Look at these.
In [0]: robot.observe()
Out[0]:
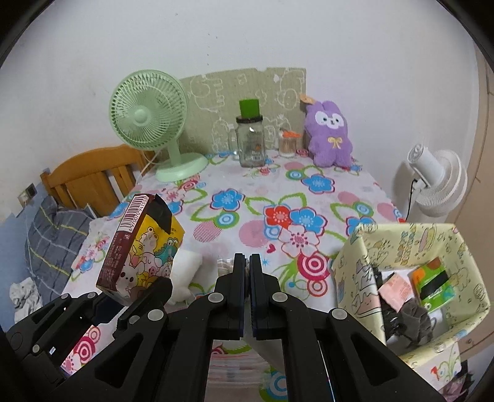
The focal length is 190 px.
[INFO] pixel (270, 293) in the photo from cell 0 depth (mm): 84
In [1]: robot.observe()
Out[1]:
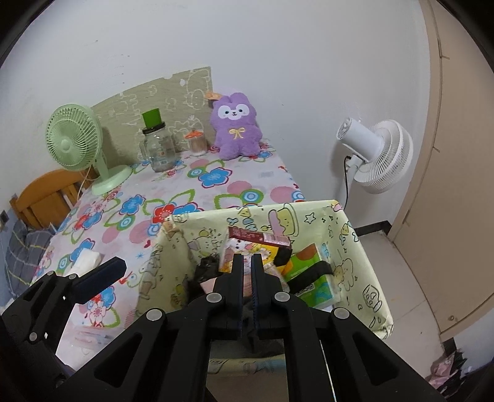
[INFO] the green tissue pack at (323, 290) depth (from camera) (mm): 166
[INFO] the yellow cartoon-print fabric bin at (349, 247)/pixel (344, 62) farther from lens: pixel (344, 62)
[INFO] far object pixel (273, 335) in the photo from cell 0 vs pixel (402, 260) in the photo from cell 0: pixel (402, 260) in the photo from cell 0
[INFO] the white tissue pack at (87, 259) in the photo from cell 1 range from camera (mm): 257
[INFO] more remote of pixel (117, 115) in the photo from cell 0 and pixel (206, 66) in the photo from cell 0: pixel (206, 66) in the photo from cell 0
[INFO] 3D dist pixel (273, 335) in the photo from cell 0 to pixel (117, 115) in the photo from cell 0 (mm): 525
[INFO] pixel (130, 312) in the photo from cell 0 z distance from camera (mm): 80
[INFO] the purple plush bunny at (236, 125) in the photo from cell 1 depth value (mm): 493
